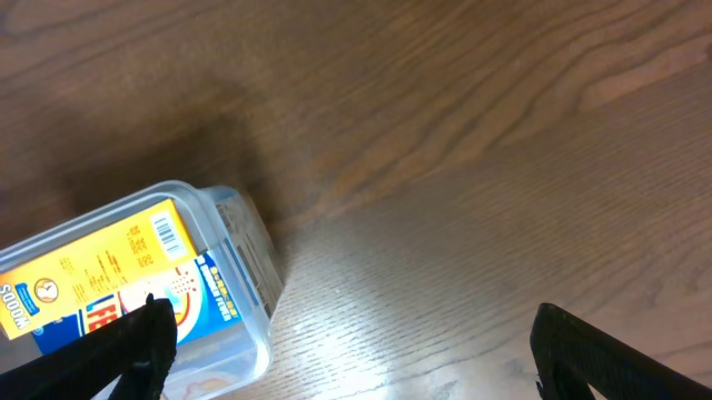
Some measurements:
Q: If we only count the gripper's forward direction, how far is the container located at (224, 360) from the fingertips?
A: around 11.3 centimeters
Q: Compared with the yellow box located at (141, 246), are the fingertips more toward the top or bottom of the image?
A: bottom
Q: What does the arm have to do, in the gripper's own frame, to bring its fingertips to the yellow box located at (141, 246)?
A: left: 12.9 centimeters, then down: 4.6 centimeters, then forward: 11.4 centimeters
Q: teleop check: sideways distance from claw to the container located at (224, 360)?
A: left: 9.3 centimeters
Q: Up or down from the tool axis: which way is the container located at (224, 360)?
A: down
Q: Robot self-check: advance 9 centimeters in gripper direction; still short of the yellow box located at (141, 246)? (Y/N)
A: Y
